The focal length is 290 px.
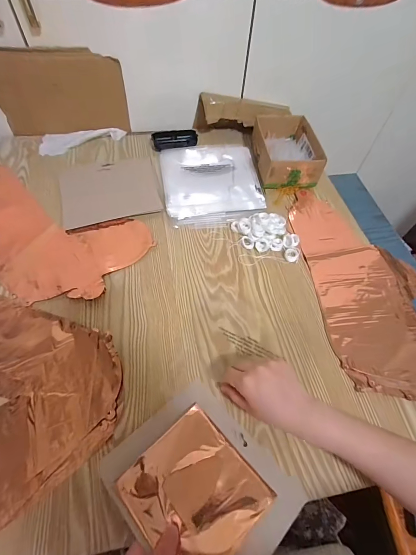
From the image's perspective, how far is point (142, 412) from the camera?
40.4 centimetres

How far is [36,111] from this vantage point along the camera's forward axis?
62.3 cm

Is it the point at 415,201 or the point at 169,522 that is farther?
the point at 415,201

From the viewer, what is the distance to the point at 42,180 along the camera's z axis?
2.053 ft

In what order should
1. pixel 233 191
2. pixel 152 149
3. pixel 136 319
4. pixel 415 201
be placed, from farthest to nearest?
pixel 415 201 → pixel 152 149 → pixel 233 191 → pixel 136 319

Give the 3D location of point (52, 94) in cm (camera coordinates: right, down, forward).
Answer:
(-32.0, -37.6, 58.5)

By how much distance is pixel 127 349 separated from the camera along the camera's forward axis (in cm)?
45.0

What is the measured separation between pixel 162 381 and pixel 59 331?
18.1cm

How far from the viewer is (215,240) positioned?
574 millimetres

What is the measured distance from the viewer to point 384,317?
0.50 meters

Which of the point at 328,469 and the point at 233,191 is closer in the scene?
the point at 328,469

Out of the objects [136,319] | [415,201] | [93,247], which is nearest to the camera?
[136,319]

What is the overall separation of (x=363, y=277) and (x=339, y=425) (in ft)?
0.93

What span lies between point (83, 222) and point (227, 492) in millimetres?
506

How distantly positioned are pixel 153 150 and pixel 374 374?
653 millimetres

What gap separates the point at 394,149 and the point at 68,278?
57.34 inches

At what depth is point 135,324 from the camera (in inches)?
18.64

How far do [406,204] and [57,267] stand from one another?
1.49 m

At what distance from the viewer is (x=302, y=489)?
369 mm

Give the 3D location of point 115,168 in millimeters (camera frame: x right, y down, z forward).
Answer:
(-214, -253, 666)

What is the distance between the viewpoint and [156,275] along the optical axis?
0.52 meters

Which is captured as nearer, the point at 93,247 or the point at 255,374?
the point at 255,374

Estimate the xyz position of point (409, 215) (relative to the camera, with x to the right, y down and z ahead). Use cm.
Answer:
(93.9, -29.3, 136.6)
